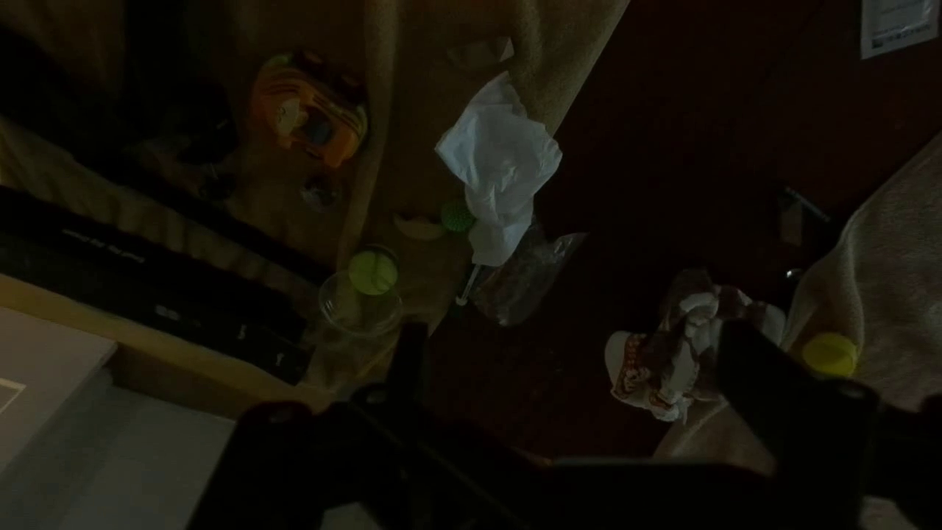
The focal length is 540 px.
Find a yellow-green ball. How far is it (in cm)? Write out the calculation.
Position in the image: (373, 271)
Edges: (351, 283), (395, 261)
Span in the image = sqrt((395 - 351)^2 + (283 - 261)^2) = 49 px
Real span: about 6.0 cm
Distance = focal length * real span / span in the image = 540 * 6.0 / 49 = 66.1 cm
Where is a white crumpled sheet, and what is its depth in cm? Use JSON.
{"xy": [505, 161], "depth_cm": 57.0}
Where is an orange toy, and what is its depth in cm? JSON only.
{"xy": [310, 111], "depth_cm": 54.3}
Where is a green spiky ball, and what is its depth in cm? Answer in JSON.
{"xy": [458, 216], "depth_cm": 63.1}
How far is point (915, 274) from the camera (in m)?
0.635
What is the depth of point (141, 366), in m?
1.932
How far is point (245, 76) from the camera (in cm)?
57.5
